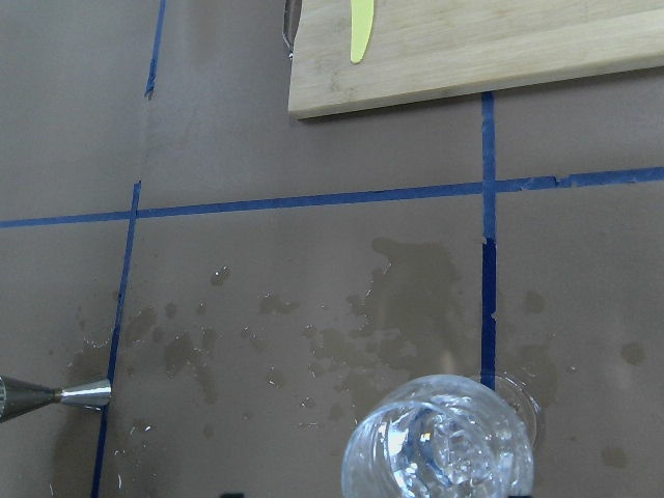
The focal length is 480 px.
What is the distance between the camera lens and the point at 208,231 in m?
0.51

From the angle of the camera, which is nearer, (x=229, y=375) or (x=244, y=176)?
(x=229, y=375)

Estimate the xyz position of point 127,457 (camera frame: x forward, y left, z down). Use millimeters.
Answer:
(498, 214, 218)

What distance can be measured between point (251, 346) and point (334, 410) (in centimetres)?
10.3

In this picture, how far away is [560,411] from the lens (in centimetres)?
33.6

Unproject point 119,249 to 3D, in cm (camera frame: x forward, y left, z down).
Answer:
(56.2, 25.0, 0.2)

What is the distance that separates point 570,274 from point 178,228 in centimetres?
38.8

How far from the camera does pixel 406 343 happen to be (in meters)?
0.39

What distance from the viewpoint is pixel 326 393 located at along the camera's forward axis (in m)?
0.42

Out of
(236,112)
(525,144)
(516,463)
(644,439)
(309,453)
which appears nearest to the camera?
(516,463)

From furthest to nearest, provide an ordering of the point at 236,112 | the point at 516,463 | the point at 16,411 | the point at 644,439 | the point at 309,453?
the point at 236,112, the point at 16,411, the point at 309,453, the point at 644,439, the point at 516,463

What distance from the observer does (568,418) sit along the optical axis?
33.4 cm

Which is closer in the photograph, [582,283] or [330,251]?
[582,283]

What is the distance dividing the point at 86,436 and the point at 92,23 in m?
0.55

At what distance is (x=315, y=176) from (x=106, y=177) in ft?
0.98

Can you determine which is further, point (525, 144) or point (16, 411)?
point (16, 411)

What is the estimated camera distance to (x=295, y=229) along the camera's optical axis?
461 mm

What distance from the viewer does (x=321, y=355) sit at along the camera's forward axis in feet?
1.39

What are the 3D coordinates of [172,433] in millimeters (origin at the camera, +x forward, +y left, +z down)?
(478, 160, 185)

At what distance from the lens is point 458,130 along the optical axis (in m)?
0.41

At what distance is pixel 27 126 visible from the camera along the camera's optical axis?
27.44 inches

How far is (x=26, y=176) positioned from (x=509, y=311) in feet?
2.17

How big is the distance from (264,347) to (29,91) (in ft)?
1.86
